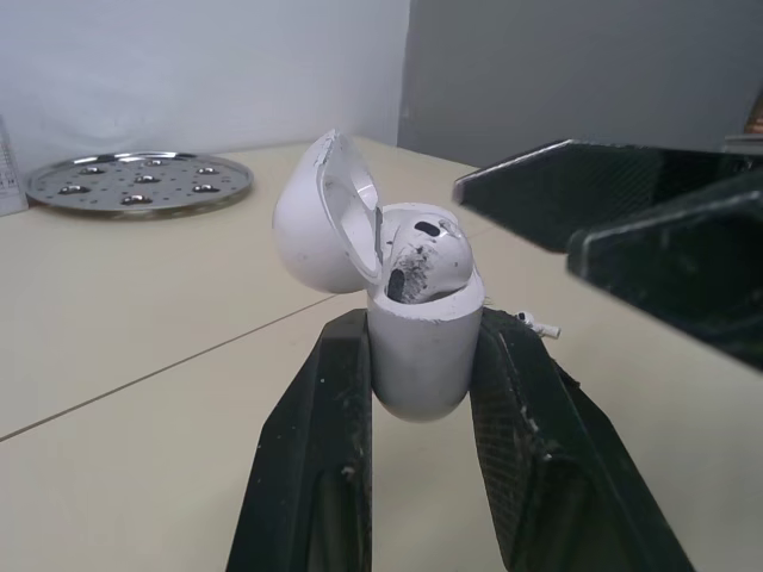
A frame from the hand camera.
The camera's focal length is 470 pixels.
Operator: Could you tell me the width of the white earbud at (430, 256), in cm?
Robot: about 1.4 centimetres
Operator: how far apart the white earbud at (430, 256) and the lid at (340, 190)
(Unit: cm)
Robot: about 1.8 centimetres
